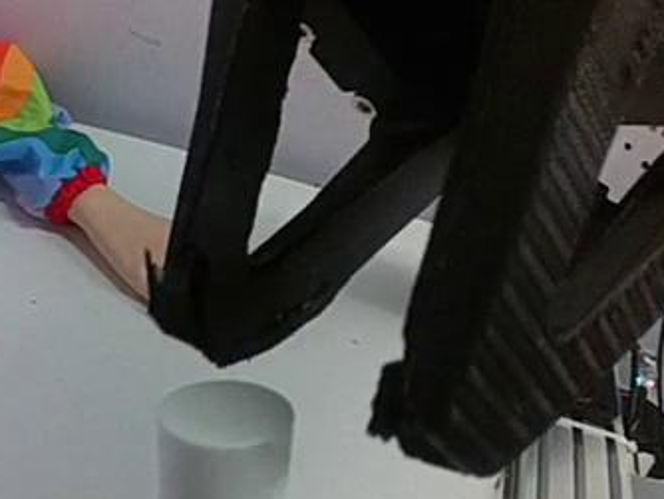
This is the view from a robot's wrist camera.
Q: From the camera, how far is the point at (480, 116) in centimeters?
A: 5.9
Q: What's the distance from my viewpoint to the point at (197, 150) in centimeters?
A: 9.5
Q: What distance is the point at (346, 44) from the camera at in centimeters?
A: 11.6
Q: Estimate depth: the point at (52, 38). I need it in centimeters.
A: 73.4
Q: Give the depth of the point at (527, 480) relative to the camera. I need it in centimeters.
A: 43.0
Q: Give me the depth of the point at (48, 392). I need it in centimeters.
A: 41.1
